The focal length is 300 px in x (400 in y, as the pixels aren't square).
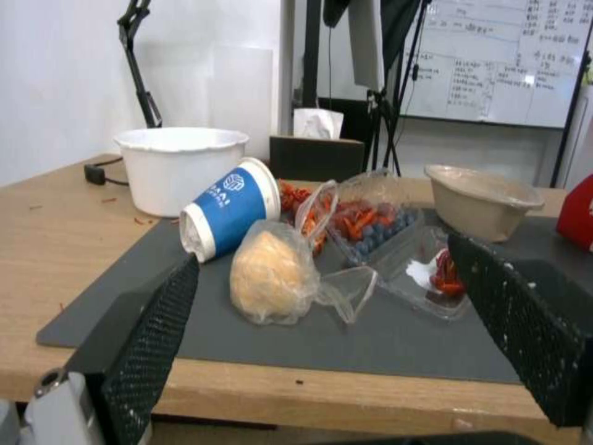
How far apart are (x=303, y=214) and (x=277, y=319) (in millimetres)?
108

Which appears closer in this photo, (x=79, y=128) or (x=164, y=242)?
(x=164, y=242)

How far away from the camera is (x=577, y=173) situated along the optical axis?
2481 millimetres

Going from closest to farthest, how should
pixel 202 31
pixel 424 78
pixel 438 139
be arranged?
1. pixel 202 31
2. pixel 424 78
3. pixel 438 139

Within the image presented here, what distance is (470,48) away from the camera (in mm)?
2306

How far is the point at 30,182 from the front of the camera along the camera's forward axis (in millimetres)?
610

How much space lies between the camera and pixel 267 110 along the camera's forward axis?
0.773 meters

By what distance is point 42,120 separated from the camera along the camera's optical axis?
0.823 m

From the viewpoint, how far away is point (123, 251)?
401 mm

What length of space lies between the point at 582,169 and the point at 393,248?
3052 millimetres

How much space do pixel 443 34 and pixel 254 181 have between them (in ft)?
8.072

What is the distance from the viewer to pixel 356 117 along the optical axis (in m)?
2.548

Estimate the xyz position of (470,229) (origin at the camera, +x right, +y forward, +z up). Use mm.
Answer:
(294, 499, -6)

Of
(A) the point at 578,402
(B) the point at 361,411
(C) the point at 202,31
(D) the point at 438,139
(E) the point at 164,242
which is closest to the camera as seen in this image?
(A) the point at 578,402

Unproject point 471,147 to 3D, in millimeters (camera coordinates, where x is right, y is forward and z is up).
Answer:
(1589, 2689, 524)

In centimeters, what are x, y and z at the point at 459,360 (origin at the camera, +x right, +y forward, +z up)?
(14.7, 26.7, -9.1)

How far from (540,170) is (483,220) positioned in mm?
3029

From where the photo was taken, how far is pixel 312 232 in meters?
0.377

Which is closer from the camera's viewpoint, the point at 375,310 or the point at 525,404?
the point at 525,404

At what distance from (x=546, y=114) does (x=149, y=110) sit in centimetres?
298.4

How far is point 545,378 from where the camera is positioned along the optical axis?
0.247 ft

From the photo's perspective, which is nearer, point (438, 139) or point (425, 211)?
point (425, 211)

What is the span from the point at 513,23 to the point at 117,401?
3011mm
